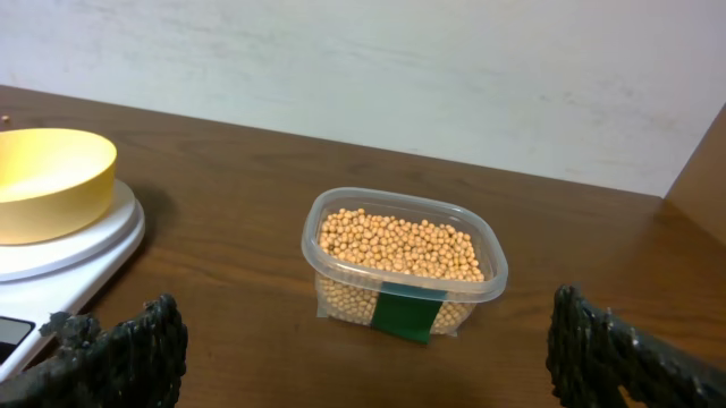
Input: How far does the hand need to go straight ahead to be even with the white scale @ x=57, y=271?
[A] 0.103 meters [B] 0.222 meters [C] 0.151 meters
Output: [C]
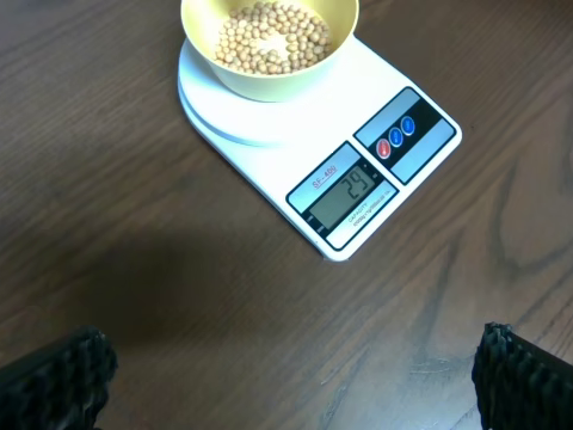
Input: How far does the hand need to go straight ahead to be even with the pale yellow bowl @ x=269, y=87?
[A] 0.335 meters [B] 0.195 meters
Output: [B]
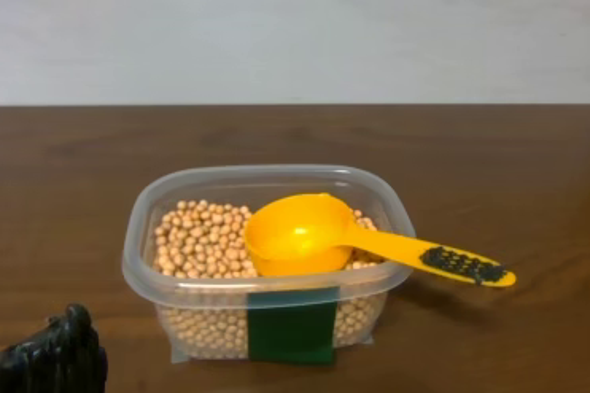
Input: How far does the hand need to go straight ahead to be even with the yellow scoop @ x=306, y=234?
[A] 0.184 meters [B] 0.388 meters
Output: [A]
